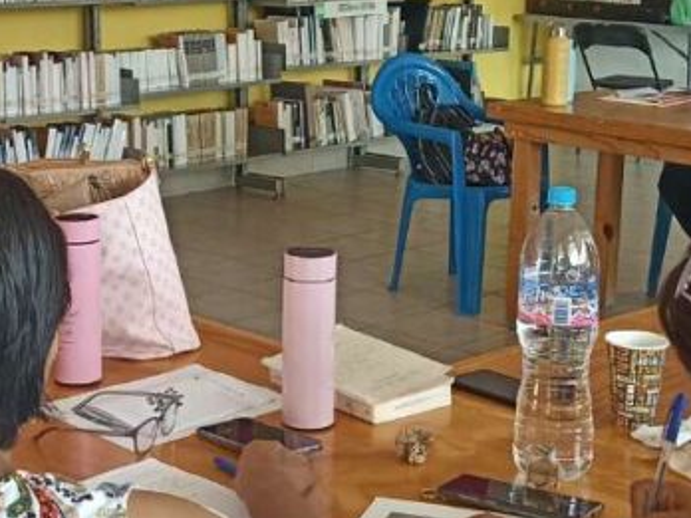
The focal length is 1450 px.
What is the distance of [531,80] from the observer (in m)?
9.52

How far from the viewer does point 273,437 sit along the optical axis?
5.89 ft

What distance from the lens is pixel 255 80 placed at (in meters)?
7.43

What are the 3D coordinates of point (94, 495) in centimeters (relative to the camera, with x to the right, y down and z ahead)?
(-20, 19, 118)

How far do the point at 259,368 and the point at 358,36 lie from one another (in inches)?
237

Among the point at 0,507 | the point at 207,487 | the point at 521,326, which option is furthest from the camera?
the point at 521,326

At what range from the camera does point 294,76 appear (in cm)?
796

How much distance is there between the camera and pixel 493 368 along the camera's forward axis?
212 cm

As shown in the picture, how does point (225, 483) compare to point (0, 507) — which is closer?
point (0, 507)

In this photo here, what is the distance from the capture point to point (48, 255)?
1210 mm

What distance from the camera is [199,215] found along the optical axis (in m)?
6.90

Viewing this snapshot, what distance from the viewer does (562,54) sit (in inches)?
197

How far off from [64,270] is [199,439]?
0.61m

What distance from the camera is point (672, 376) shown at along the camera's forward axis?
2106 mm

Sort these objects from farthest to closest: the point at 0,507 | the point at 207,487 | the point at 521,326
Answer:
the point at 521,326 → the point at 207,487 → the point at 0,507

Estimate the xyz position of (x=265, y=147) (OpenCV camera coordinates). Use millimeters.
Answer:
(-417, -575, 7472)

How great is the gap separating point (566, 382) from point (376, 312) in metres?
3.42

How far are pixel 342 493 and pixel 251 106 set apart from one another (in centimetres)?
605

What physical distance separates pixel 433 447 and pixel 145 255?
53 cm

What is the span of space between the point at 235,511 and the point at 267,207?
5577 mm

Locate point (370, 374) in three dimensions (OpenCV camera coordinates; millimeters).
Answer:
(32, 154, 1970)

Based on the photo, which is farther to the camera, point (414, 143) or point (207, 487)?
point (414, 143)
